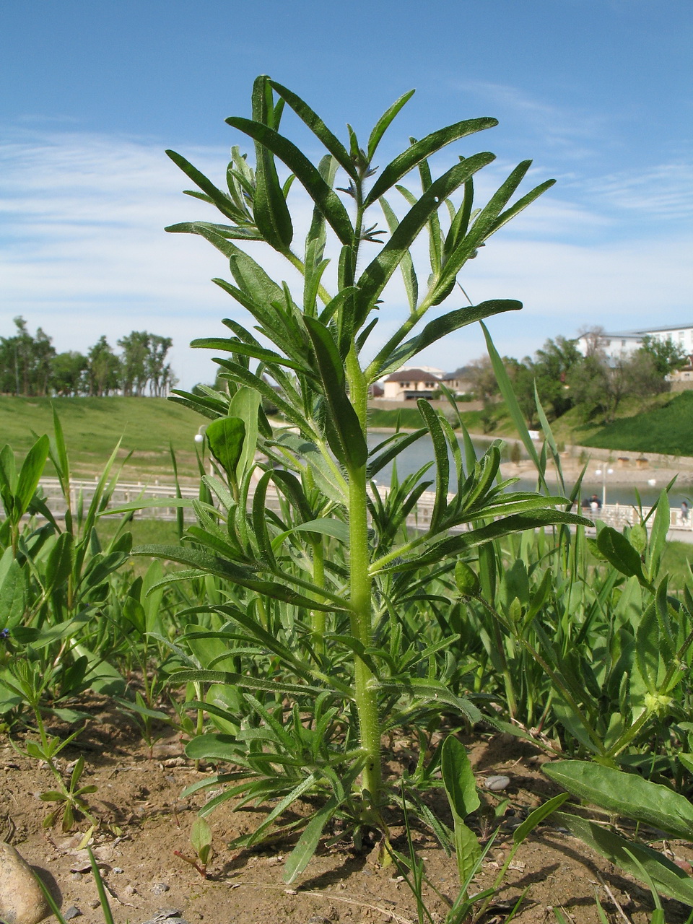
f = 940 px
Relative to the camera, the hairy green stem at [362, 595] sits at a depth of 0.369 m.
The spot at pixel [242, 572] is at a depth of 0.332 m.
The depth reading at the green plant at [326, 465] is 0.389 m.
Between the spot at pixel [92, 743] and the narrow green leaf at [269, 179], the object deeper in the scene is the spot at pixel [92, 743].
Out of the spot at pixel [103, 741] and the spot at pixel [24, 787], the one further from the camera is the spot at pixel [103, 741].
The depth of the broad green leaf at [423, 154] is 0.356 m.
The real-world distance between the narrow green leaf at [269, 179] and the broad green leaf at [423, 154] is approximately 0.059 m.
